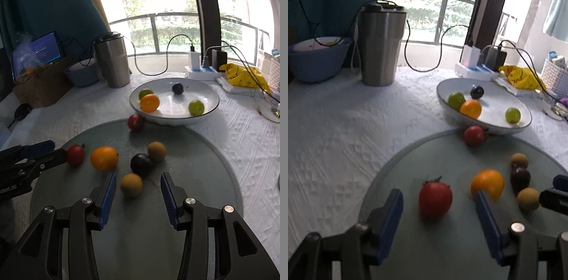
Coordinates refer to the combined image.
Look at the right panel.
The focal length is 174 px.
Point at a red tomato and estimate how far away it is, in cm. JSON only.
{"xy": [435, 199], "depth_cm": 13.9}
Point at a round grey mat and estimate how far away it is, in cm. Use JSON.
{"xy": [439, 265], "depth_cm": 12.1}
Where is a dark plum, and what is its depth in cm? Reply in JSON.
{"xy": [520, 178], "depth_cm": 18.0}
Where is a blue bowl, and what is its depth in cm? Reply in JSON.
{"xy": [316, 58], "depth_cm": 22.9}
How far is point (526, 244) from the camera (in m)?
0.062
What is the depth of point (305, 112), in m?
0.216
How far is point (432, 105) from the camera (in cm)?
29.3
